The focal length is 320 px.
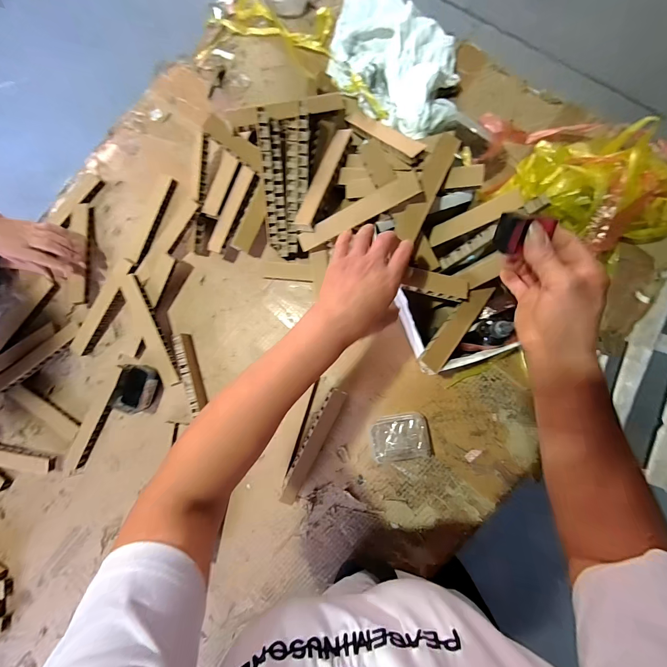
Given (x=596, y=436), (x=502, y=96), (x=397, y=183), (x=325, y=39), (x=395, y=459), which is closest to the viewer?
(x=596, y=436)

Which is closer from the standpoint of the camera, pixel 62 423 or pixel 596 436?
pixel 596 436

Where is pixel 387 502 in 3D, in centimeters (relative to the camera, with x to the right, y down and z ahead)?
(8.6, 27.0, 50.7)

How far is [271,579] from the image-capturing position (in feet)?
1.71

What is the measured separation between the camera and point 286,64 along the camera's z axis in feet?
2.00

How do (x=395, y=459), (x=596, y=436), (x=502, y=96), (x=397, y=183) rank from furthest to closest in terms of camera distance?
(x=502, y=96) > (x=395, y=459) > (x=397, y=183) > (x=596, y=436)

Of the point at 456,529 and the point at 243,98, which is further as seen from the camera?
the point at 243,98

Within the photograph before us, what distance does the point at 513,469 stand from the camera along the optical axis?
1.600 feet

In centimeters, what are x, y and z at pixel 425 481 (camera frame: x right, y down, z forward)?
(14.6, 23.5, 50.3)

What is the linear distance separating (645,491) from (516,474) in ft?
0.74

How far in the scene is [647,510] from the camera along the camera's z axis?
27.0cm

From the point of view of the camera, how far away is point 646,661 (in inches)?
7.75

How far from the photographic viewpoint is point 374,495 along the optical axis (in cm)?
51.0

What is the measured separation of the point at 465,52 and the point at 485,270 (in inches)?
16.37

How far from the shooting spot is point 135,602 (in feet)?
0.63

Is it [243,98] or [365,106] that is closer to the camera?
[365,106]

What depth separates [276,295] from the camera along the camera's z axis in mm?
564

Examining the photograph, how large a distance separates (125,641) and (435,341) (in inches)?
15.68

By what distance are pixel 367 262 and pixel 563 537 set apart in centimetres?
34.5

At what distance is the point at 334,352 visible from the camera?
0.32m

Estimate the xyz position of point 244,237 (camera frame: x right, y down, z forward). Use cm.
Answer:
(-15.3, -16.4, 54.3)

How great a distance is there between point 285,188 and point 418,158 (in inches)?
8.24

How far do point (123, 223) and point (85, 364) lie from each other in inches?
11.00
